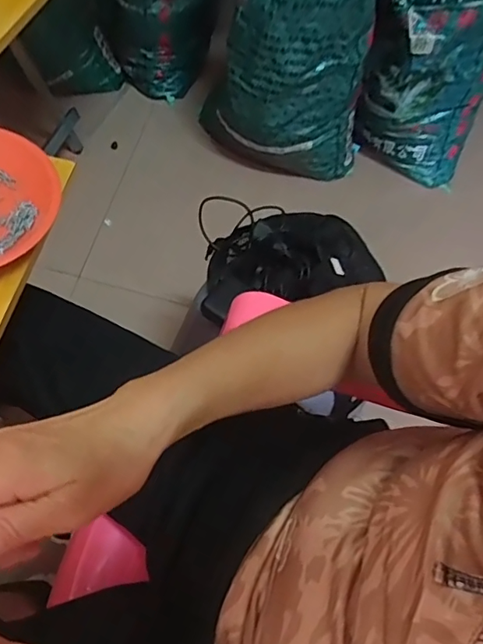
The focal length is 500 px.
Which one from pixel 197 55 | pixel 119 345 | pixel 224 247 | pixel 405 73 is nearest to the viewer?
pixel 119 345

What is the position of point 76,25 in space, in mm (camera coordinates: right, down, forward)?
(-390, -661, 1200)

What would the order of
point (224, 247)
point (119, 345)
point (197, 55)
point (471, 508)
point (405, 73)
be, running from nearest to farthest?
point (471, 508)
point (119, 345)
point (224, 247)
point (405, 73)
point (197, 55)

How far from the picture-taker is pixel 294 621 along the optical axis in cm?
29.6

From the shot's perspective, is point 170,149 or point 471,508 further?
point 170,149

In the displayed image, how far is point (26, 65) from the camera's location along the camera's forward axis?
3.484 feet

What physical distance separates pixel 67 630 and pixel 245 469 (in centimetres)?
22.5

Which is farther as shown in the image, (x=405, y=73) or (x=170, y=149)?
(x=170, y=149)

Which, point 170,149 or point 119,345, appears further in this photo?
point 170,149

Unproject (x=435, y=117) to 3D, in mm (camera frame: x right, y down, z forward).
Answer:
(378, -405, 1203)

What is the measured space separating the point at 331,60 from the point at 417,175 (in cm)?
36.0

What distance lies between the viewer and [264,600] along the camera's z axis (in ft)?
1.079

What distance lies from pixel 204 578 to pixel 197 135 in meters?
1.082

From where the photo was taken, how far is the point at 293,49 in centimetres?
103.2

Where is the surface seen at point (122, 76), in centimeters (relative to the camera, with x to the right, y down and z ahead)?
(-31.6, -60.2, 132.9)

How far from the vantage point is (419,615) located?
0.224 meters

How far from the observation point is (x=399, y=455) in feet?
1.227

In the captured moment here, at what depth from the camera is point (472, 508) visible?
0.270 meters

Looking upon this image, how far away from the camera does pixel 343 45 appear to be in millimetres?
1051

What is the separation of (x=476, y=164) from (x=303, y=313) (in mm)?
1392

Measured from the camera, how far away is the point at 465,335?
0.988 feet

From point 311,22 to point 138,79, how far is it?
51.3 cm

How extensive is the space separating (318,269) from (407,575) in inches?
18.98
